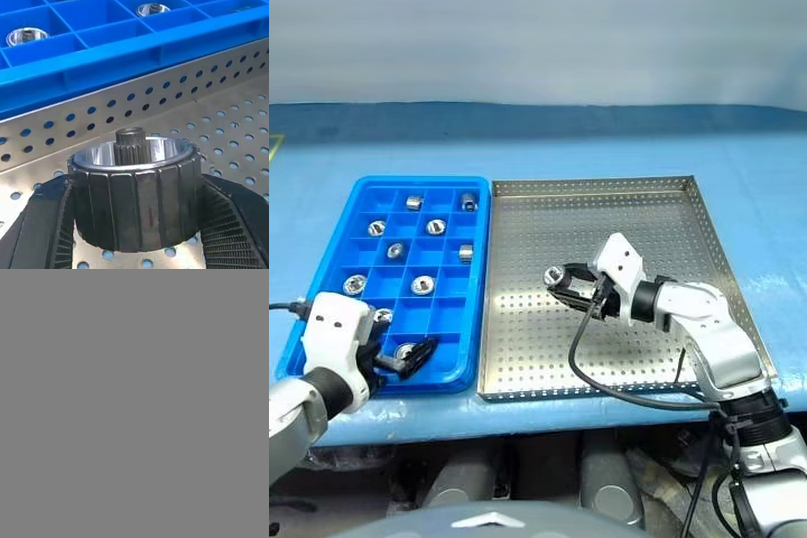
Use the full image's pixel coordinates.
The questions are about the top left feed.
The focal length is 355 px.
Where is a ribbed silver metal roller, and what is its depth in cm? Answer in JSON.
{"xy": [136, 193], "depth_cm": 8.1}
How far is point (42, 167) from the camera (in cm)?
24.6
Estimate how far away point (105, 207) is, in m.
0.084
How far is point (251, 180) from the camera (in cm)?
24.4
